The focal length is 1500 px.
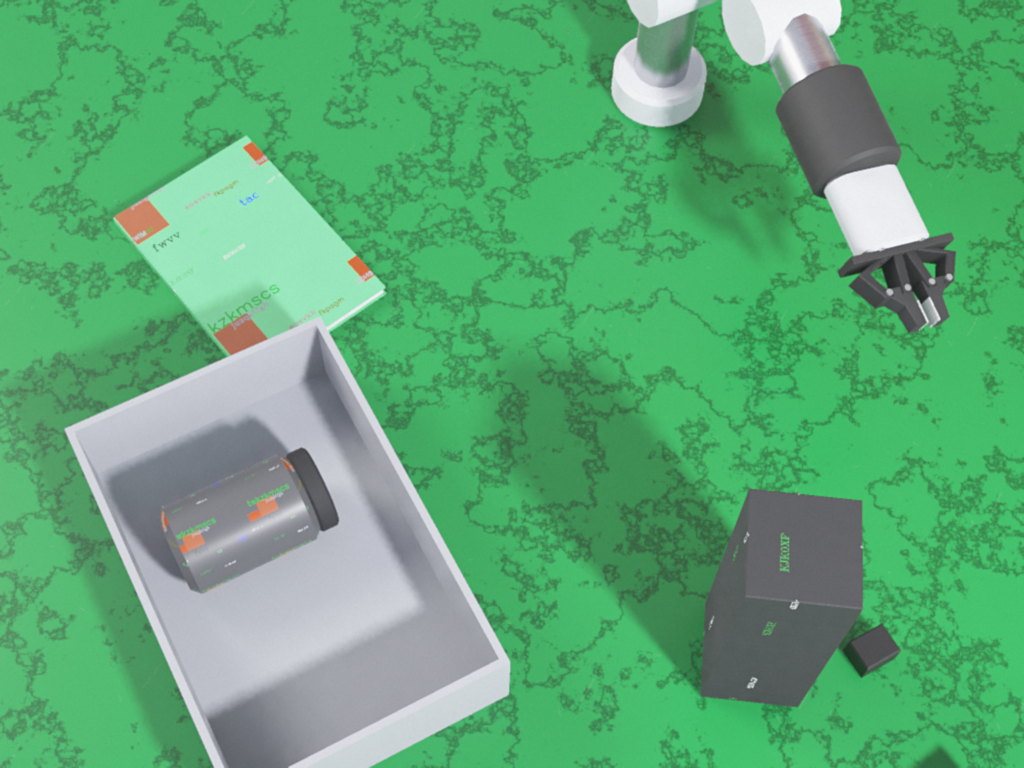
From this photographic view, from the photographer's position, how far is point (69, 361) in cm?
118.2

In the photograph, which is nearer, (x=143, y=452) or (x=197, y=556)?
(x=197, y=556)

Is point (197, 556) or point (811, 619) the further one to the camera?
point (197, 556)

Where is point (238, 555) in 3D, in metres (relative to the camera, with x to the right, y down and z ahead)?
(-0.191, 0.120, 1.051)

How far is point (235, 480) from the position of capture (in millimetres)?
1065

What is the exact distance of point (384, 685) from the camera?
1.061 m

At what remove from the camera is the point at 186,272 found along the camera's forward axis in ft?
3.971

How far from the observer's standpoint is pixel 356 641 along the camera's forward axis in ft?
3.531

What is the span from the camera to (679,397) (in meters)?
1.176

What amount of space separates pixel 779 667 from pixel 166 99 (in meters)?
0.717

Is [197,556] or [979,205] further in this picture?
[979,205]

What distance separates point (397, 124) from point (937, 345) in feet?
1.604

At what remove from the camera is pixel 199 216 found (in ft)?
4.055

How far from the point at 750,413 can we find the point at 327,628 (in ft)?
1.196

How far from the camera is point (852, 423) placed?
1.168 m

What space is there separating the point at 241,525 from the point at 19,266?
1.106 feet

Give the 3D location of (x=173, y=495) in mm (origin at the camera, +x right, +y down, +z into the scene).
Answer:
(-254, 84, 1127)
